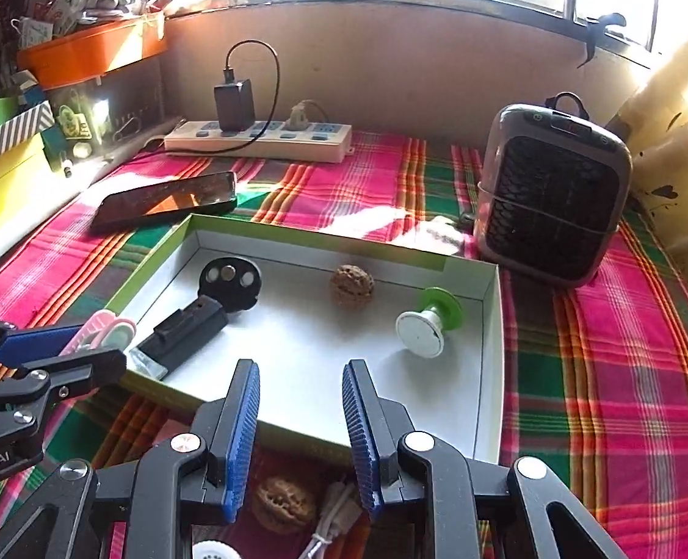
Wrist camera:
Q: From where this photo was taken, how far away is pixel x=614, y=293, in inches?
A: 11.3in
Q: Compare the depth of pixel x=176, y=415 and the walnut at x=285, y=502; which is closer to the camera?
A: The walnut at x=285, y=502
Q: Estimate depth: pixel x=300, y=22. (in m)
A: 0.473m
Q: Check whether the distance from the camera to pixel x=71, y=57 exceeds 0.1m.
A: Yep
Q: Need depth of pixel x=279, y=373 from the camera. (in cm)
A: 22.3cm
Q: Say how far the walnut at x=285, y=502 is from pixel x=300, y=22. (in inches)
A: 23.2in
